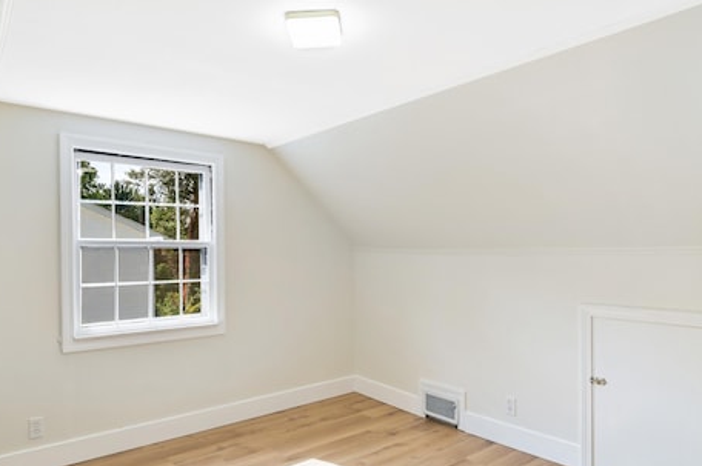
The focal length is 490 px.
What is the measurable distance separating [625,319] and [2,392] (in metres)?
3.71

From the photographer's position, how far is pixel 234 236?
3.93m

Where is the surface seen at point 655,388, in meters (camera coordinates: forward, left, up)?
(2.70, -1.70, -0.87)

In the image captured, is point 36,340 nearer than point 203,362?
Yes

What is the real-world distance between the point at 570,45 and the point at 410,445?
2.66 m

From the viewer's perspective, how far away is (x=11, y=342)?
114 inches

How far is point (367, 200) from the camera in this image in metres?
3.95

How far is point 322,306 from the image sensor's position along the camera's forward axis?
4.47 m

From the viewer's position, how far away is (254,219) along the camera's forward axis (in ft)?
13.3

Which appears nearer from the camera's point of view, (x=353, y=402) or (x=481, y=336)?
(x=481, y=336)

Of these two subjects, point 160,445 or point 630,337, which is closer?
point 630,337

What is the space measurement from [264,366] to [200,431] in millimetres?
704

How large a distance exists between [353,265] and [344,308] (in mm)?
429

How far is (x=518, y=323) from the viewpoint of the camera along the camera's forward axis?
3.38 metres

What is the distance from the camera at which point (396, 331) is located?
4.29 meters

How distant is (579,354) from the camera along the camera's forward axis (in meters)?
3.03

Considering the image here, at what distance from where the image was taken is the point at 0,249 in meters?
2.90

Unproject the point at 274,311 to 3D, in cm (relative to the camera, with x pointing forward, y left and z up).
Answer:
(415, 65, -68)

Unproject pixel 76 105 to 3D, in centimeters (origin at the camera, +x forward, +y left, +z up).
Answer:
(305, 169, 78)

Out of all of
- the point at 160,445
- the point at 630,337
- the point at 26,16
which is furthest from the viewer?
the point at 160,445

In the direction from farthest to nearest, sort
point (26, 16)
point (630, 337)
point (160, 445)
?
point (160, 445)
point (630, 337)
point (26, 16)

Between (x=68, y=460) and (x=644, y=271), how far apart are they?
3708 mm

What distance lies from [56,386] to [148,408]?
63 centimetres
